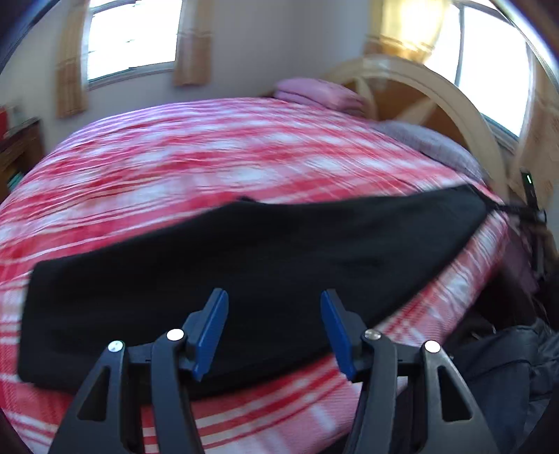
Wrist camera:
Give an estimate of the distance between the spot at pixel (228, 255) and the spot at pixel (148, 96).
[A] 227.0 cm
[B] 103.3 cm
[C] 336.6 cm
[D] 153.1 cm
=> [A] 227.0 cm
Estimate the distance that separates the red-and-white plaid bed near (210, 147) and the spot at pixel (224, 340).
[A] 16.3 cm
[B] 10.4 cm
[C] 39.5 cm
[D] 25.3 cm
=> [C] 39.5 cm
Please report the distance between the lens and the spot at pixel (228, 255).
[A] 31.9 cm
[B] 18.5 cm
=> [B] 18.5 cm
How far from the camera would you say the spot at pixel (308, 265) is?
[A] 31.7 cm
[B] 52.6 cm
[C] 19.1 cm
[D] 11.5 cm
=> [C] 19.1 cm
Could you check which is nearer to the camera, the spot at pixel (265, 236) or the red-and-white plaid bed near (210, 147)?
[A] the red-and-white plaid bed near (210, 147)
[B] the spot at pixel (265, 236)
=> [B] the spot at pixel (265, 236)
Estimate the true distance between the spot at pixel (308, 265) and the spot at pixel (211, 154).
[A] 10.0 cm
[B] 30.4 cm
[C] 17.5 cm
=> [B] 30.4 cm
What distance is the spot at pixel (204, 101) from the camera at?
[A] 49.6 cm
[B] 106.3 cm
=> [B] 106.3 cm
Does the spot at pixel (224, 340) lie farther from the camera than the spot at pixel (148, 96)?
[A] No
[B] Yes
=> [A] No
